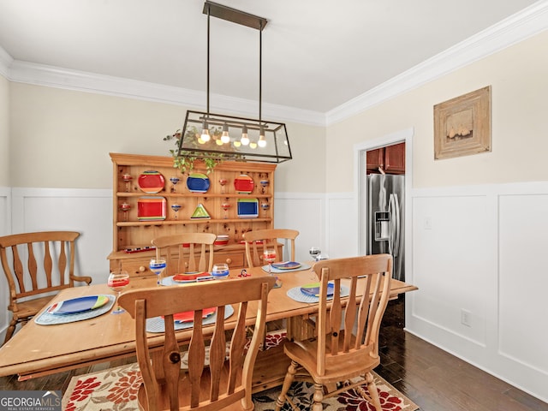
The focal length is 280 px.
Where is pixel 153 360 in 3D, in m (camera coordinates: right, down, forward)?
(-0.49, 0.63, 1.13)

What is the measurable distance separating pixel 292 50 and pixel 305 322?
2227mm

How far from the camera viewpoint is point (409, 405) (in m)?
1.76

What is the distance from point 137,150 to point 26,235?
4.14 ft

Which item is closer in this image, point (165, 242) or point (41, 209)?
point (165, 242)

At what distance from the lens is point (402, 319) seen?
306 centimetres

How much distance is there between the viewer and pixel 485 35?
83.4 inches

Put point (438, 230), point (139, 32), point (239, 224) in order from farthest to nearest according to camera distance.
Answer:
point (239, 224) > point (438, 230) > point (139, 32)

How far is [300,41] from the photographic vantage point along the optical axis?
88.4 inches

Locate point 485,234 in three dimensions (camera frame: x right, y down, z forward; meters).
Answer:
(1.66, 0.23, 2.19)

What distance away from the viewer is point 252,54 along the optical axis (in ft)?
7.98

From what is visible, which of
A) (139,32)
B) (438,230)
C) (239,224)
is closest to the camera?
(139,32)

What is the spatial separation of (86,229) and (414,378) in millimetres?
3236

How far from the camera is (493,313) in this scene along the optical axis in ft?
6.98

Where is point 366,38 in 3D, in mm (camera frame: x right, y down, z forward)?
(733, -1320, 2191)

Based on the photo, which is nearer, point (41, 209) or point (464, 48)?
point (464, 48)

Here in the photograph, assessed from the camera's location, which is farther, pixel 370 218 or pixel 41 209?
pixel 370 218

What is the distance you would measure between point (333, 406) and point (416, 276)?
152 cm

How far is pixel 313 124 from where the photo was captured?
3971 millimetres

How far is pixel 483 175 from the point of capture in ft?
7.24

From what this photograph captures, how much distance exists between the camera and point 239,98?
3449mm

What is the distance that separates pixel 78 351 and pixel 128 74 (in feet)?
8.84

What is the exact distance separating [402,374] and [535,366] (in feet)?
2.82
